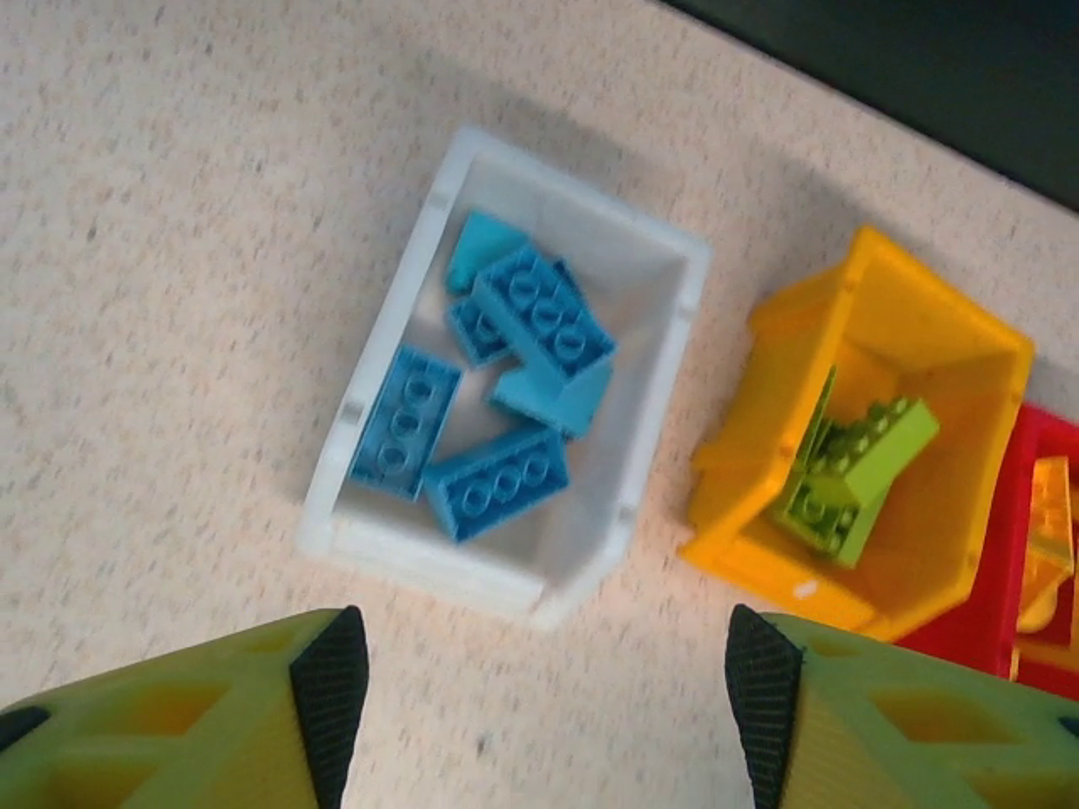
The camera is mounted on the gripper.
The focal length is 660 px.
Does the white bin near <361, 523> appear somewhere other than right of the photo's centre?
(A) no (B) yes
Answer: (B)
Suppose the green lego near <860, 462> exactly fills one box and the white bin near <361, 523> exactly fills another. Which box holds the green lego near <860, 462>, the bigger box or the smaller box?
(A) the smaller box (B) the bigger box
Answer: (A)
